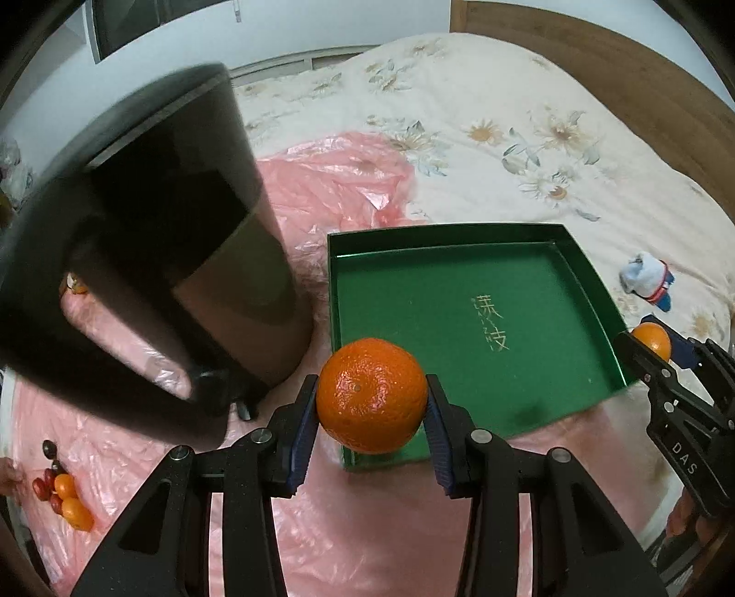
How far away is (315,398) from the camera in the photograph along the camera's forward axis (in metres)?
0.10

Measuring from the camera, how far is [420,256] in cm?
29.7

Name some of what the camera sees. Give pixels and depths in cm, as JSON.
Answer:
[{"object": "pink plastic sheet", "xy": [349, 528], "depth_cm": 15.1}, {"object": "green box lid", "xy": [593, 284], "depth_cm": 25.2}]

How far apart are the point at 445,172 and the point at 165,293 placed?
414mm

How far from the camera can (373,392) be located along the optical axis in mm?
92

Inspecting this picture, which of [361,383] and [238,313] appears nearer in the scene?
[361,383]

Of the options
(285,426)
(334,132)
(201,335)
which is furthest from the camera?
(334,132)

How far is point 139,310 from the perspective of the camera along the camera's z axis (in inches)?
3.95

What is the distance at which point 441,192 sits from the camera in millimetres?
362

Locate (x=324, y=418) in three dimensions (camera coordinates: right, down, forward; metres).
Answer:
(-0.016, 0.040, 0.097)

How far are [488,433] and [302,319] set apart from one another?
0.19m

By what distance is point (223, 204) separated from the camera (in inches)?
4.24

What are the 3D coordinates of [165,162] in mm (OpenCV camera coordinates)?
(-72, -52, 70)

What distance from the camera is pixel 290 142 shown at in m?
0.47

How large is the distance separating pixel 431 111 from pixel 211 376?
0.65 meters

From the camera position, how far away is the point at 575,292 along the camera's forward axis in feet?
0.89

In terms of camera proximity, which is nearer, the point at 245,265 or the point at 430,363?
the point at 245,265

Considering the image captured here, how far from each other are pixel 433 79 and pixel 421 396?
30.62 inches
